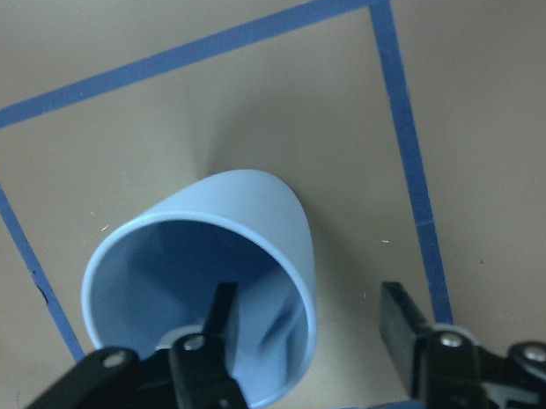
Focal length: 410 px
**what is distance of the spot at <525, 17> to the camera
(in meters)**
0.183 m.

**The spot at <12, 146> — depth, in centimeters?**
24.2 cm.

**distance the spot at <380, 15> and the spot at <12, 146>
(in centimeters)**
21.5 cm.

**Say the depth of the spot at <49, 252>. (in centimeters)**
26.2 cm.

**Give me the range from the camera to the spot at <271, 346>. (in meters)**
0.166 m.

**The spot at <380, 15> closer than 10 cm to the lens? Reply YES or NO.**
NO.

